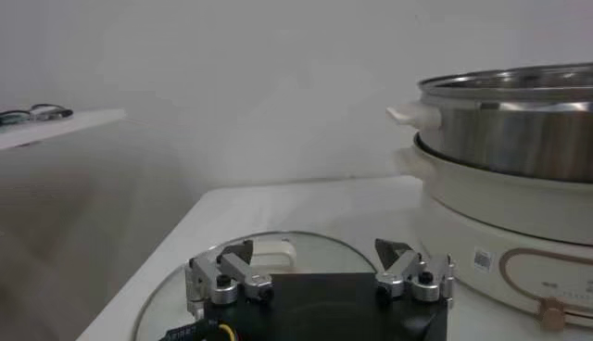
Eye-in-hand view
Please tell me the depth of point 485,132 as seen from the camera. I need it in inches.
11 inches.
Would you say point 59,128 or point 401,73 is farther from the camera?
Point 401,73.
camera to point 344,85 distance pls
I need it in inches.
25 inches.
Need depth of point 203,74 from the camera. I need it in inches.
25 inches.
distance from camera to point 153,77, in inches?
25 inches.
